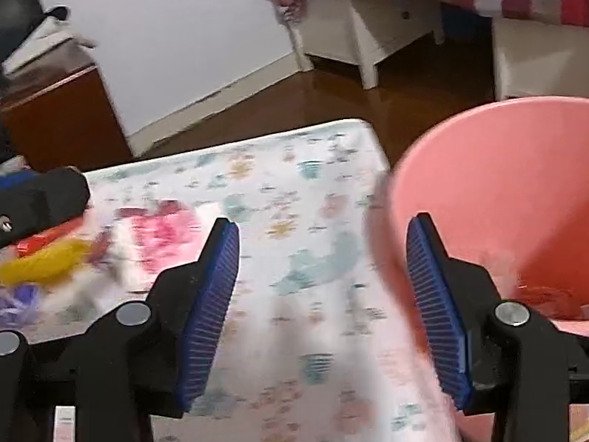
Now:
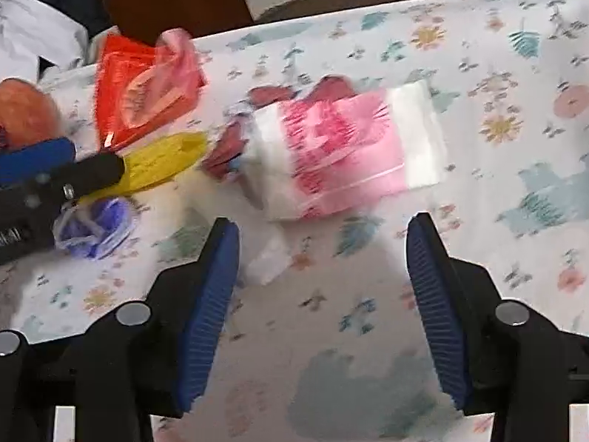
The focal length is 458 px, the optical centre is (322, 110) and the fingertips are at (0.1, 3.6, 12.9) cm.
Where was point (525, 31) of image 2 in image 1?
[310, 160]
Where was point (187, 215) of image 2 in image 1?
[78, 296]
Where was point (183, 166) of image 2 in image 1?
[73, 261]
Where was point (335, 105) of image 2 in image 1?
[165, 219]
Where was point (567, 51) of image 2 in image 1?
[337, 172]
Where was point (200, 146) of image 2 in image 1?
[85, 248]
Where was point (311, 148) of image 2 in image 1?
[149, 245]
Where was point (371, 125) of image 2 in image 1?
[186, 230]
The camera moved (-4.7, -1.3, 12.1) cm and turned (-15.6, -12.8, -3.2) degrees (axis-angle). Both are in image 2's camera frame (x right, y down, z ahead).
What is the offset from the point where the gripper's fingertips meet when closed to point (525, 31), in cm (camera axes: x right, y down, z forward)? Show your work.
Match in image 1: (310, 160)
Lens distortion: too large to triangulate
Depth ≈ 25.9 cm
Right of the camera ≈ 12.5 cm
Down from the camera ≈ -4.8 cm
Offset = (right, down, depth) − fingertips = (12.5, -4.8, 25.9) − (0.1, 3.6, 12.9) = (12.4, -8.4, 13.0) cm
Would the fingertips close on that exact spot? no
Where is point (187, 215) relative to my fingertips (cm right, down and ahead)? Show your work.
Match in image 1: (78, 296)
Lens distortion: too large to triangulate
Depth ≈ 24.0 cm
Right of the camera ≈ -7.4 cm
Down from the camera ≈ 5.8 cm
Offset = (right, down, depth) − fingertips = (-7.4, 5.8, 24.0) − (0.1, 3.6, 12.9) = (-7.5, 2.2, 11.1) cm
Would the fingertips close on that exact spot? no
